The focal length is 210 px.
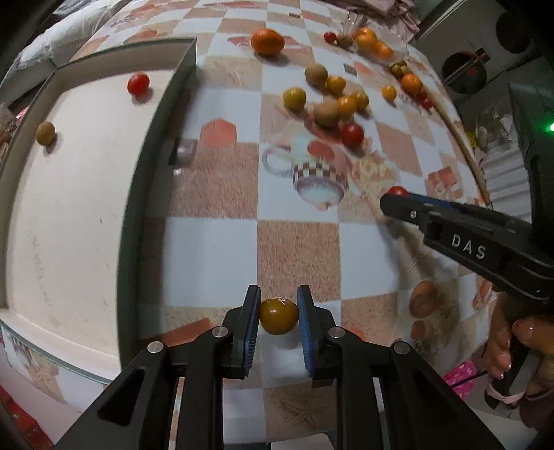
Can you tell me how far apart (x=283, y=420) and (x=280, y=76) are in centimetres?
32.1

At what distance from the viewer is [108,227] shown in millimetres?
117

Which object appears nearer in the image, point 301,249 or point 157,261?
point 157,261

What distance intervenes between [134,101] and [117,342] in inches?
7.73

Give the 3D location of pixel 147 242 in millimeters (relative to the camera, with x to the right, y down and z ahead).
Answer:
(-91, 4, 128)

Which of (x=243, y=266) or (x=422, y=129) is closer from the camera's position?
(x=243, y=266)

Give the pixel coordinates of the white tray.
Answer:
[87,208]

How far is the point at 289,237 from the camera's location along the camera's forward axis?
15.5 cm

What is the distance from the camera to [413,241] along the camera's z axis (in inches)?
7.41

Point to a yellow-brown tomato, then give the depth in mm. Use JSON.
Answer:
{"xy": [279, 316], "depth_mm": 100}

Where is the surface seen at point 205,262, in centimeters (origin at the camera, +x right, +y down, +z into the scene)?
(-5.0, 1.8, 13.7)

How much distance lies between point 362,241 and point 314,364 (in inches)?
5.08

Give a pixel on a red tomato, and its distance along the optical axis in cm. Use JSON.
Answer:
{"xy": [397, 190], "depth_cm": 15.7}

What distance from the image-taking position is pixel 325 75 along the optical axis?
0.571ft

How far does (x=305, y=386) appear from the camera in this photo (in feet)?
0.44

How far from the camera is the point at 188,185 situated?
14.1 centimetres

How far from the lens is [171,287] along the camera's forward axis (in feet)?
0.42

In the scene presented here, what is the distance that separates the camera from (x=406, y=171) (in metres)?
0.20

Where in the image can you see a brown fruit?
(46, 132)

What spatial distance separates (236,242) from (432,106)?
0.42 metres
